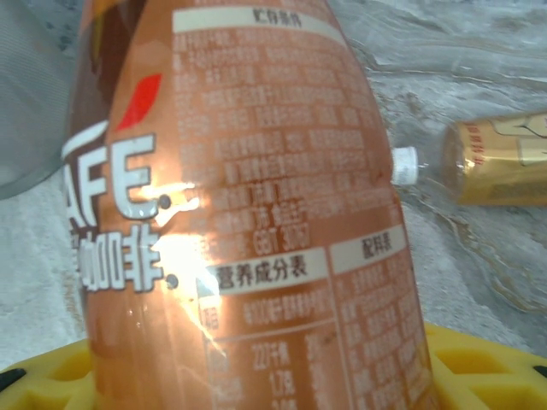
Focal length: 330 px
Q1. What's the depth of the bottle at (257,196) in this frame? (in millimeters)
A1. 53 mm

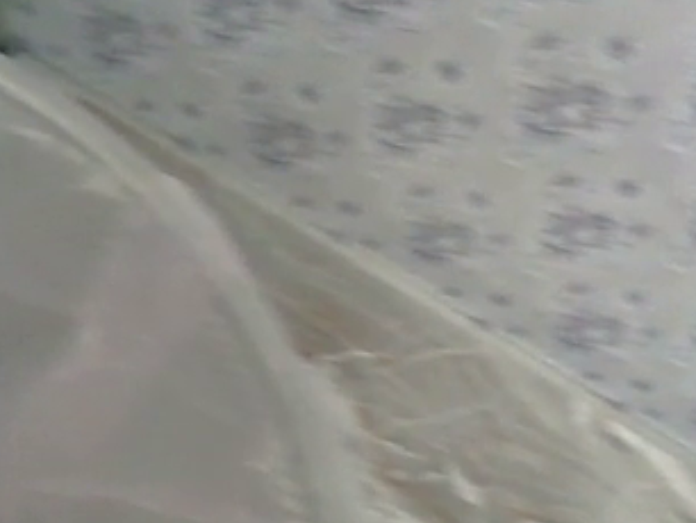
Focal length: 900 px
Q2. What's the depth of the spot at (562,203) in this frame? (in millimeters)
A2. 513 mm

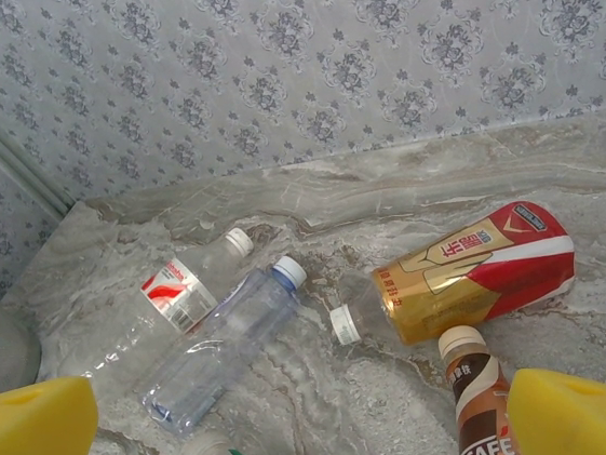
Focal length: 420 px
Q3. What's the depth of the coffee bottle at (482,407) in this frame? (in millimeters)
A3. 251 mm

